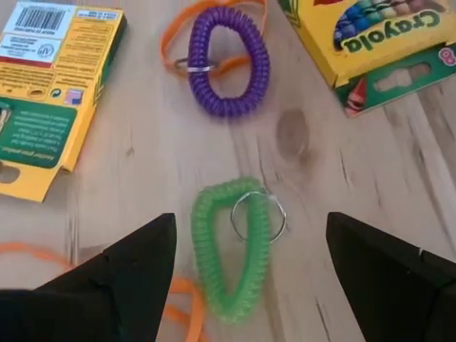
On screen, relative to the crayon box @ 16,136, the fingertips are lower.
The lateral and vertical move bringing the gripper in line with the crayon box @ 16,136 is 121 mm left and 17 mm up.
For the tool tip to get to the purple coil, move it 10 mm left, 31 mm up and 60 mm forward.
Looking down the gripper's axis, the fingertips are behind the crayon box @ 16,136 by 58 mm.
